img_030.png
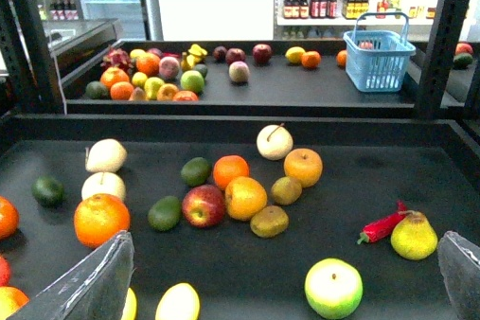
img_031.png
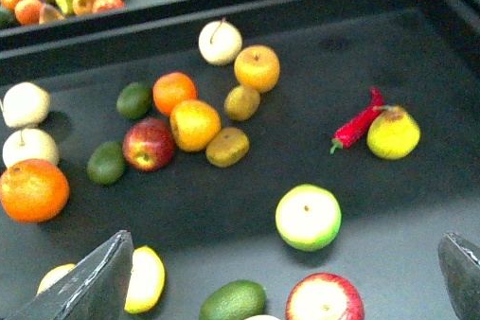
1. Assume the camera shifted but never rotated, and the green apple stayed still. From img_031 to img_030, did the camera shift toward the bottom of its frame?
no
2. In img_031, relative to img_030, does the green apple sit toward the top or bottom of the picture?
top
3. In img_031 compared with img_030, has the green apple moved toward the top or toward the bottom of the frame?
toward the top
